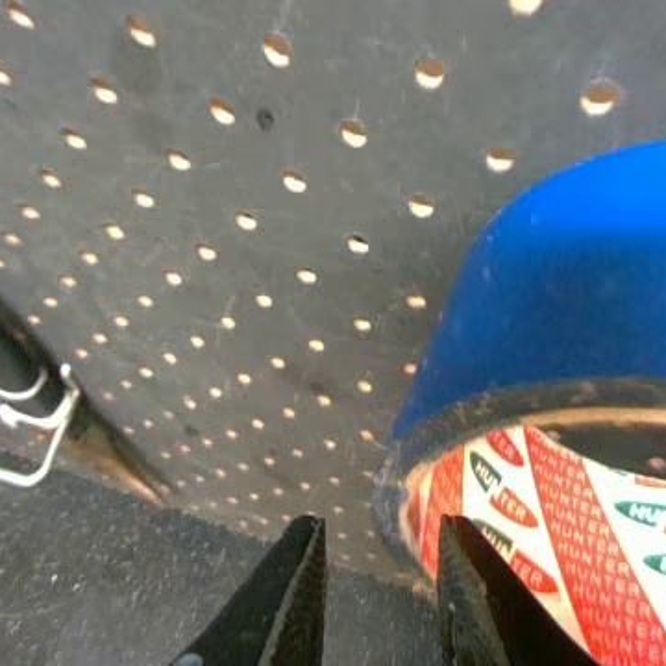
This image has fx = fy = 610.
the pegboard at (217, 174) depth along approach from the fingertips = 6 cm
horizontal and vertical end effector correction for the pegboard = left 4 cm and up 4 cm
